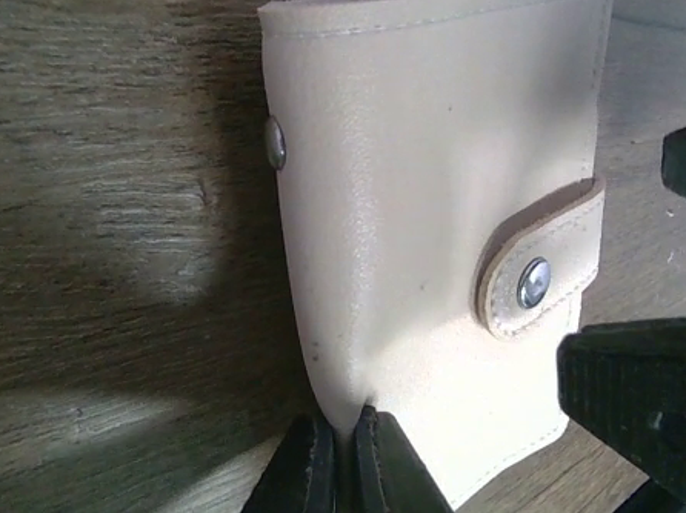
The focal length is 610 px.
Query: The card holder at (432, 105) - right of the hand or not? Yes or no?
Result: yes
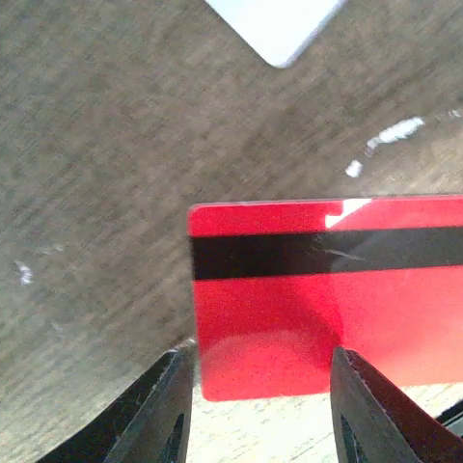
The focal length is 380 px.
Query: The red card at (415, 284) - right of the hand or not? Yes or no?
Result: yes
